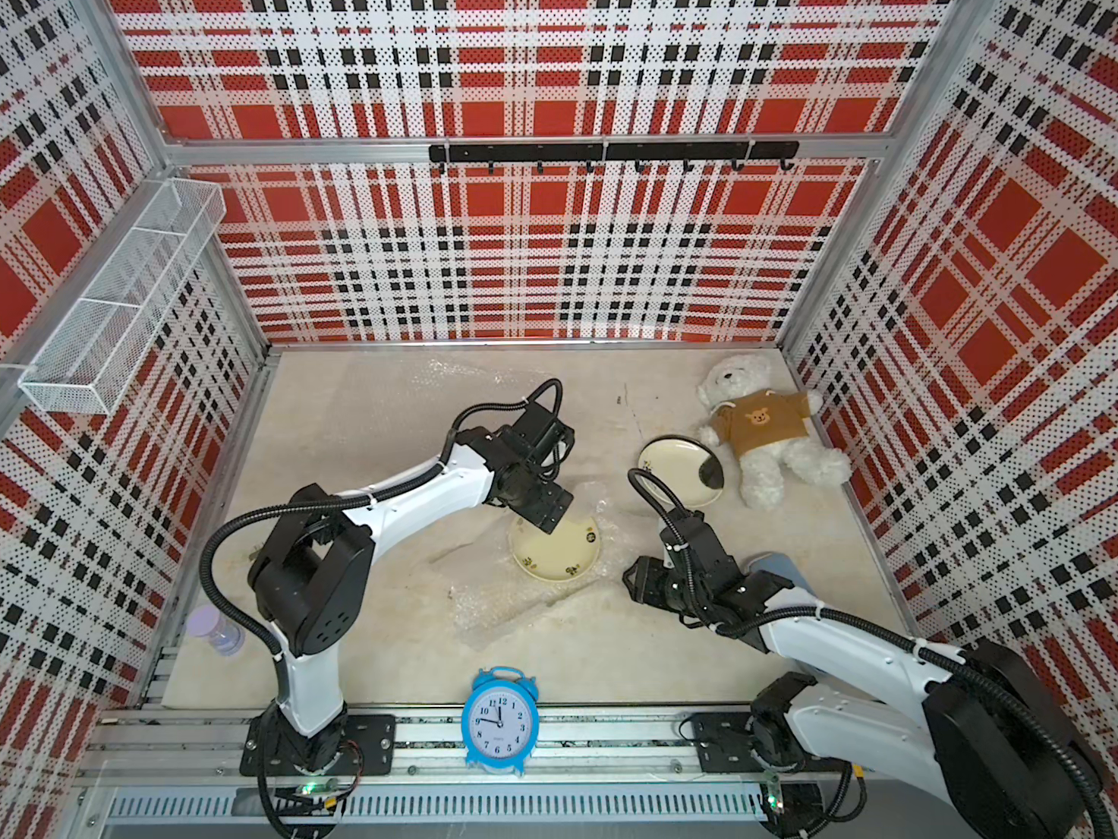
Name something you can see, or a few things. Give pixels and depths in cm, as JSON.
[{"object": "white teddy bear brown shirt", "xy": [770, 430], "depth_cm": 99.8}, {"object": "black hook rail", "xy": [540, 152], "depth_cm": 89.3}]
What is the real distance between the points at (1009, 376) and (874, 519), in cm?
36.2
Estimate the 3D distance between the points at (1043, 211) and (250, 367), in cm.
137.0
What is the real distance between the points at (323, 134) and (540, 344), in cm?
64.2
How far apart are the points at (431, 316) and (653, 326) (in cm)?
50.4
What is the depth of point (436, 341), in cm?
128.3
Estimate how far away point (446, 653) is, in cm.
83.4
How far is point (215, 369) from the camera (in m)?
1.103
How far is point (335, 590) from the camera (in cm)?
46.7
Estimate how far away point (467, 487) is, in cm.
59.5
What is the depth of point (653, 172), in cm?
97.5
